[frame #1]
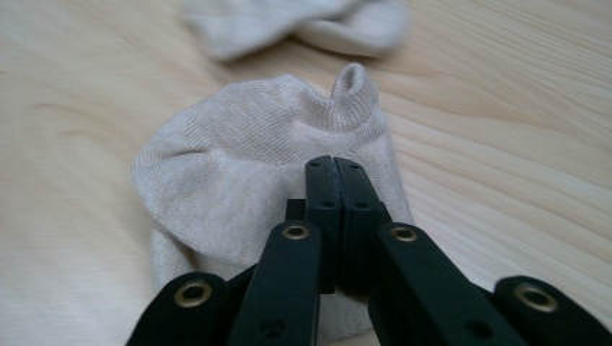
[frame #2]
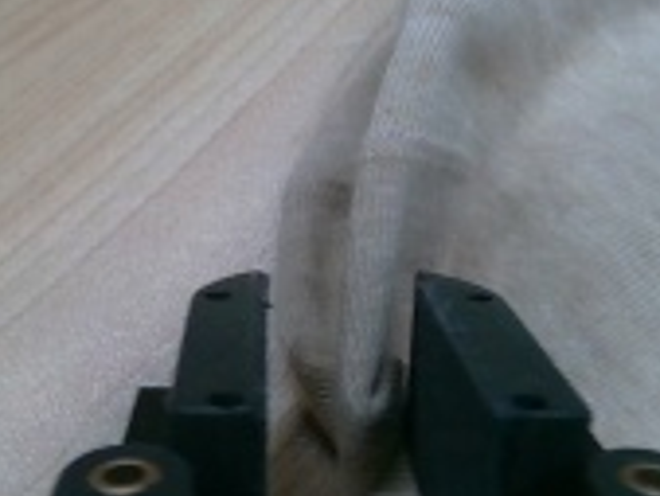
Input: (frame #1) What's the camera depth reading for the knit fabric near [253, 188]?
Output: 96 mm
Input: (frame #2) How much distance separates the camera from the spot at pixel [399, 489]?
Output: 99 mm
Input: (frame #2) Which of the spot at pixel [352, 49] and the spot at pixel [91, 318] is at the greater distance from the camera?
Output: The spot at pixel [352, 49]
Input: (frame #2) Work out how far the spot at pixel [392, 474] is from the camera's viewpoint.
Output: 98 mm
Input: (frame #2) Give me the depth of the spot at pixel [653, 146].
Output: 120 mm
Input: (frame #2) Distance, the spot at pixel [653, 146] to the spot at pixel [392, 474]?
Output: 58 mm
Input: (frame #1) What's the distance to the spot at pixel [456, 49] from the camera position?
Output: 159 mm
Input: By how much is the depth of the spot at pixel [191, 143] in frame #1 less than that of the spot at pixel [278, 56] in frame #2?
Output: 48 mm
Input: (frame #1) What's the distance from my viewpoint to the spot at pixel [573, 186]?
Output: 126 mm
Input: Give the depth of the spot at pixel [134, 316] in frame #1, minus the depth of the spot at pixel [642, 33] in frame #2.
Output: -40 mm
